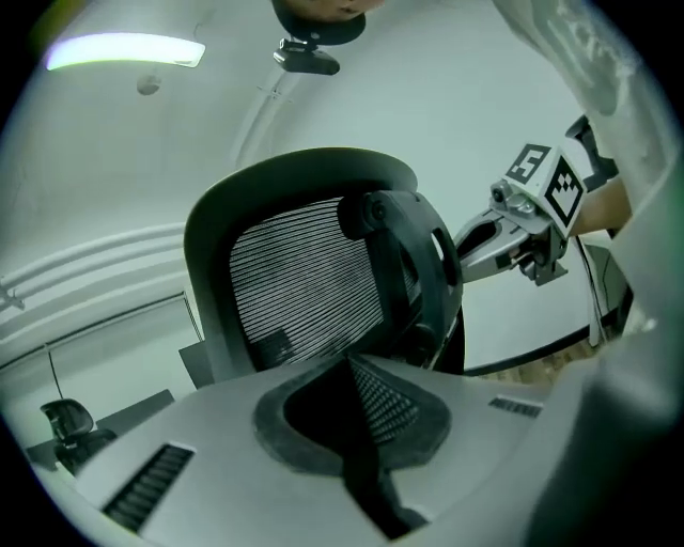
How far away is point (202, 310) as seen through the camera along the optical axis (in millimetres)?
116
